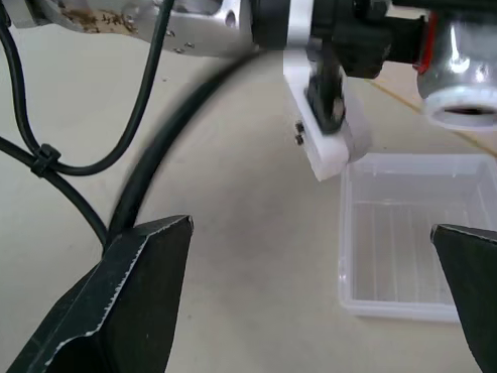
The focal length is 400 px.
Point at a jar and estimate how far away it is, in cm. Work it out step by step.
Pixel: (477, 63)
Opposite edges: (479, 22), (479, 130)
Size in pixels = 130 - 22 = 108 px
Physical size ≈ 4.5 cm
Distance from the camera = focal length · physical size / size in pixels = 400 · 4.5 / 108 = 16.7 cm
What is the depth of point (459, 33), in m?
0.154
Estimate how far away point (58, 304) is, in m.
0.063
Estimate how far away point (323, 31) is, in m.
0.160
